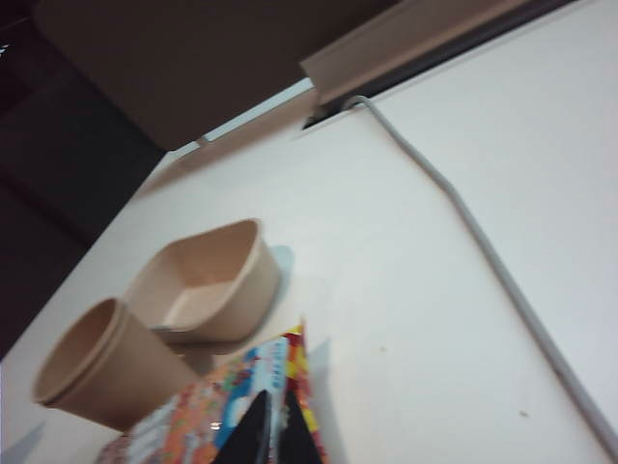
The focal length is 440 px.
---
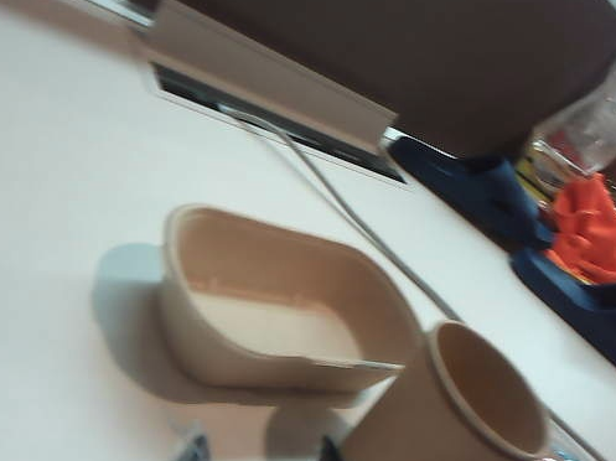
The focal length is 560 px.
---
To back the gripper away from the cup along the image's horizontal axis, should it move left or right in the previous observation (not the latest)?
right

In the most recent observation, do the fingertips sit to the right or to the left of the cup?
left

